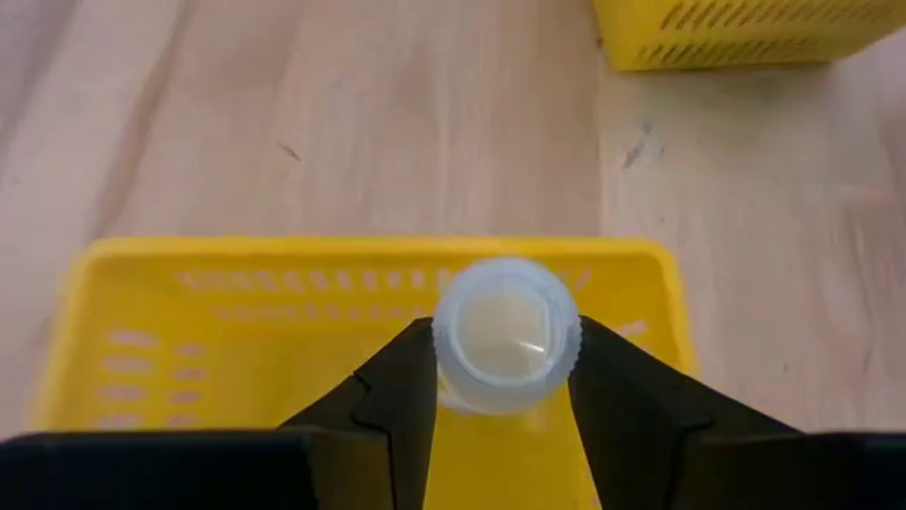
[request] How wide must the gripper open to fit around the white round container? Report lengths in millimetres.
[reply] 30 millimeters
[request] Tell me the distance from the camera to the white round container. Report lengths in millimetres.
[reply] 94 millimeters
